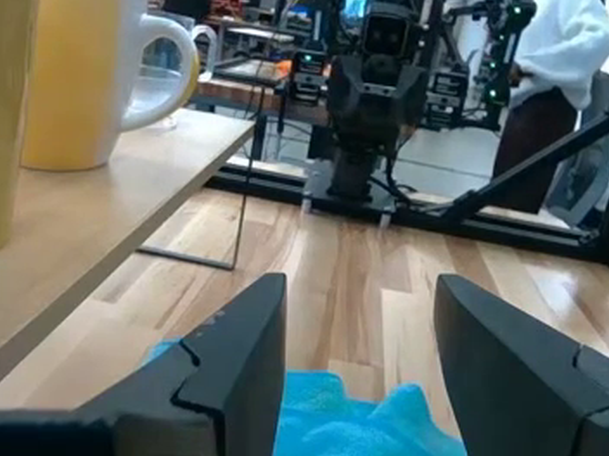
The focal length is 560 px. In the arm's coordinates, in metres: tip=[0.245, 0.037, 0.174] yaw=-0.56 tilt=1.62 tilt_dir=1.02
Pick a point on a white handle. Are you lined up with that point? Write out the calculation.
White handle: at (154, 28)
Where the gripper would land if lowered vertically: below the image
Offset right in the image ≈ -0.104 m
Offset up in the image ≈ 0.212 m
Image right, in the arm's axes = (cos(yaw), sin(yaw)) = (cos(-0.56), sin(-0.56)) = (0.847, -0.531)
Image up, in the arm's axes = (-sin(yaw), cos(yaw)) = (0.531, 0.847)
Move = offset right * image right + offset up * image up = -0.104 * (0.847, -0.531) + 0.212 * (0.531, 0.847) = (0.024, 0.235) m
New position = tip + move = (0.245, 0.037) + (0.024, 0.235) = (0.269, 0.272) m
Distance to move = sqrt(0.024^2 + 0.235^2) = 0.236 m
Lined up (within 0.02 m)? 0.236 >= 0.02, so no
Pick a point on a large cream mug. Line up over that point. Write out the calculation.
Large cream mug: at (97, 30)
Where the gripper would land if lowered vertically: below the image
Offset right in the image ≈ -0.124 m
Offset up in the image ≈ 0.182 m
Image right, in the arm's axes = (cos(yaw), sin(yaw)) = (cos(-0.56), sin(-0.56)) = (0.847, -0.531)
Image up, in the arm's axes = (-sin(yaw), cos(yaw)) = (0.531, 0.847)
Move = offset right * image right + offset up * image up = -0.124 * (0.847, -0.531) + 0.182 * (0.531, 0.847) = (-0.008, 0.220) m
New position = tip + move = (0.245, 0.037) + (-0.008, 0.220) = (0.237, 0.257) m
Distance to move = sqrt((-0.008)^2 + 0.220^2) = 0.220 m
Lined up already (within 0.02 m)? 0.220 >= 0.02, so no
